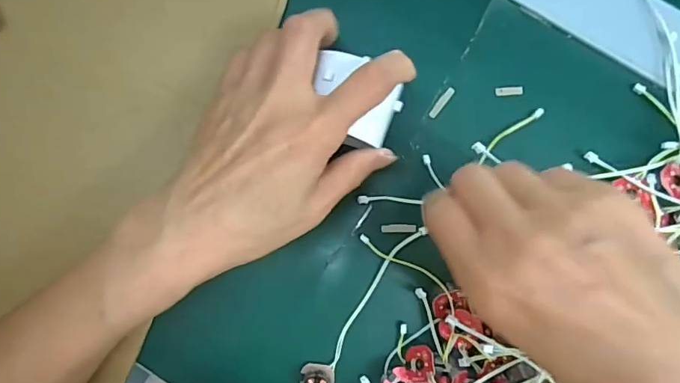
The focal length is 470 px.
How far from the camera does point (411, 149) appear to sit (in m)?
0.279

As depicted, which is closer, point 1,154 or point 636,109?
point 1,154

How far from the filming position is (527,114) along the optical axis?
0.929ft

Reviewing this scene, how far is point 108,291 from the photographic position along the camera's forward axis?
20.0cm

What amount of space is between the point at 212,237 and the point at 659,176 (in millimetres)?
239

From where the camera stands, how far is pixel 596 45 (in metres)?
0.286

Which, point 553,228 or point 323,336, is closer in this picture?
point 553,228

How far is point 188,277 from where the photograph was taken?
0.669 ft

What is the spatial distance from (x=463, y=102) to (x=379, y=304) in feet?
0.408

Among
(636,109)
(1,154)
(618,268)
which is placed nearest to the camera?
(618,268)

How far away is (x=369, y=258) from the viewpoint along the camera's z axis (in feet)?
0.905

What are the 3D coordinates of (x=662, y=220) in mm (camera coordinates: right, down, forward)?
(169, 16, 278)

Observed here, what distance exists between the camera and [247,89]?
21.7cm

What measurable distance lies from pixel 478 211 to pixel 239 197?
9.9 centimetres

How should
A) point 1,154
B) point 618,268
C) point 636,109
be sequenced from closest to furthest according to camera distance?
point 618,268 → point 1,154 → point 636,109

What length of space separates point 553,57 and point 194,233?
0.222m

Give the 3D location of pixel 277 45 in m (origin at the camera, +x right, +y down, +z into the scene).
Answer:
(-0.029, -0.067, 0.214)

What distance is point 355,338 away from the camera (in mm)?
279

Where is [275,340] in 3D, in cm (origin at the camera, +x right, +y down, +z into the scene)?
(-3.9, 8.8, 27.3)

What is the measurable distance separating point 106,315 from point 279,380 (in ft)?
0.382

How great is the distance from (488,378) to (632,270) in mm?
105

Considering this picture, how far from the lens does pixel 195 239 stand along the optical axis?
199 millimetres

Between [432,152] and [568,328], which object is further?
[432,152]
